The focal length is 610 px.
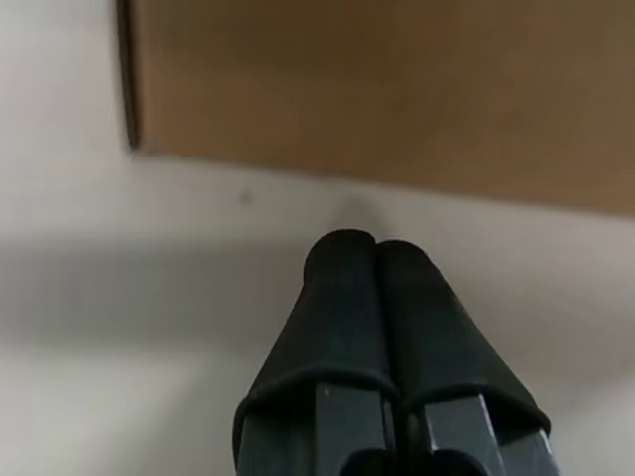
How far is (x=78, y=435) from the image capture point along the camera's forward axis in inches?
3.56

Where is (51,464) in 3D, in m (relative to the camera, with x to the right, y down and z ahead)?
(-0.039, 0.033, 0.088)

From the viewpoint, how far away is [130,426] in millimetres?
92

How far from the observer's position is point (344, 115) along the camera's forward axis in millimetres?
93

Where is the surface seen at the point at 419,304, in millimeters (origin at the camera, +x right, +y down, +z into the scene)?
(12, 8, 72)

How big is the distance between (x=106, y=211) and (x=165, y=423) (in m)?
0.04

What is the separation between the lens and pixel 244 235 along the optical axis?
0.339 feet

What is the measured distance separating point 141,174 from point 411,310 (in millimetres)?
60

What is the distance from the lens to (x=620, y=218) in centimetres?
12.1

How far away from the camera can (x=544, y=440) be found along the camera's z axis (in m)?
0.06

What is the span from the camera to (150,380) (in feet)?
0.31

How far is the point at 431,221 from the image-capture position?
108 millimetres

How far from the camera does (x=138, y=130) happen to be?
0.11 metres

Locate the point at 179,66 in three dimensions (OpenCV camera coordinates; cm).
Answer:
(-2.0, -2.5, 8.7)
